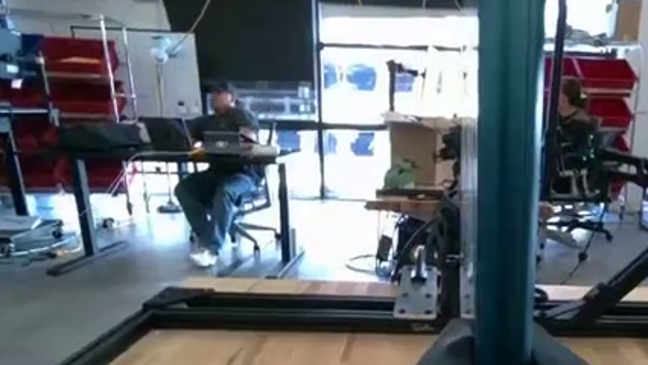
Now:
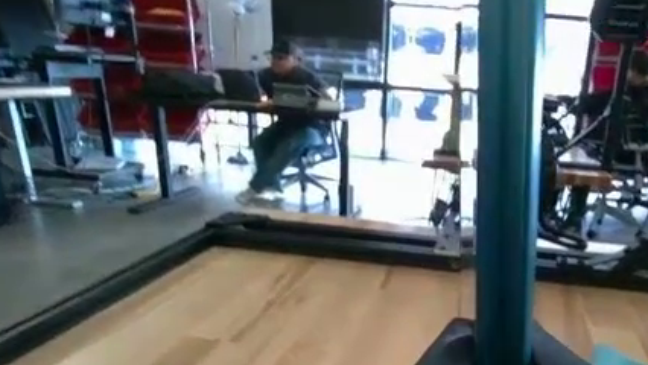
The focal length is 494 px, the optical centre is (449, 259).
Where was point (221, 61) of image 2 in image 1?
[145, 109]
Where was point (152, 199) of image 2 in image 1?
[75, 258]
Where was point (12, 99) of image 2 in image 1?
out of view
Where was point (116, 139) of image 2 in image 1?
[29, 195]
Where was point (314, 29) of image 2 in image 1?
[243, 72]
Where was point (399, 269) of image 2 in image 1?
[359, 337]
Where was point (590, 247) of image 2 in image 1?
[550, 295]
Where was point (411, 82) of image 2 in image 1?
[345, 119]
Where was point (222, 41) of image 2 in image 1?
[145, 88]
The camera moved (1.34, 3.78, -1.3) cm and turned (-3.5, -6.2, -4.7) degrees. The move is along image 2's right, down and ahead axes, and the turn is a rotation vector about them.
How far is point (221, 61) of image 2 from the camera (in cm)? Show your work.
Same point in image 1: (145, 109)
Lens distortion: small
With the camera's turn undone = (145, 109) rotated by (3.5, 6.2, 4.7) degrees = (222, 63)
Disparity in y = 63 - 61 = 2 px, too small to triangulate
Depth: about 409.3 cm
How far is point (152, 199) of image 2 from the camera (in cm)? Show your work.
Same point in image 1: (75, 258)
Lens distortion: small
With the camera's turn undone = (75, 258) rotated by (3.5, 6.2, 4.7) degrees = (154, 202)
Disparity in y = 202 - 199 = 3 px, too small to triangulate
Depth: about 381.8 cm
